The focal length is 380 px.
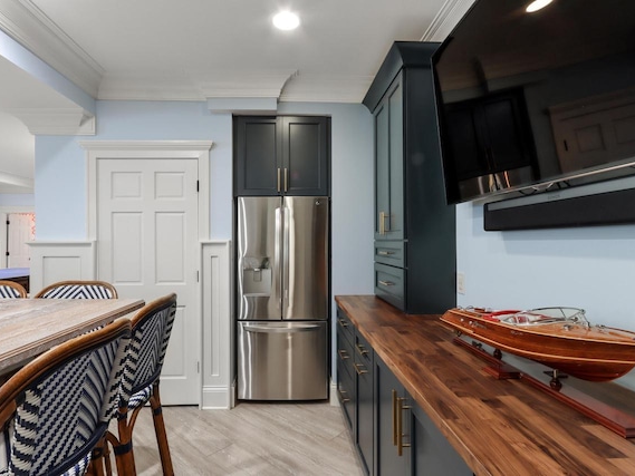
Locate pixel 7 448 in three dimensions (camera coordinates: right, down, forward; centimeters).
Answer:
(-82, 55, 96)

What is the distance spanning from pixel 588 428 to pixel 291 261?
2.23 m

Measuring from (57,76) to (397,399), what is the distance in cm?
278

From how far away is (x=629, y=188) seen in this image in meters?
0.98

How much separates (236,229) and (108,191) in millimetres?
1017

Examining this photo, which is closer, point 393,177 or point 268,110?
point 393,177

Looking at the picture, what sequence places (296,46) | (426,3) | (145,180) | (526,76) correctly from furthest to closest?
1. (145,180)
2. (296,46)
3. (426,3)
4. (526,76)

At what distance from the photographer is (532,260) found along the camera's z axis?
4.69 ft

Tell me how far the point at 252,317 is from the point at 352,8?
2142 millimetres

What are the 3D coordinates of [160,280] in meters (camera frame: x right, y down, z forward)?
(-1.22, 0.33, 2.87)

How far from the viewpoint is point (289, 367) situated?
9.40 feet

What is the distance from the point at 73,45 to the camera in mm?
2273

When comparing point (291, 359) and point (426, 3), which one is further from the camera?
point (291, 359)

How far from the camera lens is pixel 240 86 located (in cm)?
278

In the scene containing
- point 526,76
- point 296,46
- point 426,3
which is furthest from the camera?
point 296,46

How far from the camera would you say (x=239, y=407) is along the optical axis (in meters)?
2.83

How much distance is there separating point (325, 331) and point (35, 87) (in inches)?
101

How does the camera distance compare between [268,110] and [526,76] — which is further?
[268,110]

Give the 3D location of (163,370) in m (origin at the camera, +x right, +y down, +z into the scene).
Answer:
(-1.19, 1.03, 2.86)

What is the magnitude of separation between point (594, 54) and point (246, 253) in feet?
7.77

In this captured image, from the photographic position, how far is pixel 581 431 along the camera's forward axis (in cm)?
78

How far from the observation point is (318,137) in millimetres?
2961

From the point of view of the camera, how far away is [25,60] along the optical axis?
82.5 inches
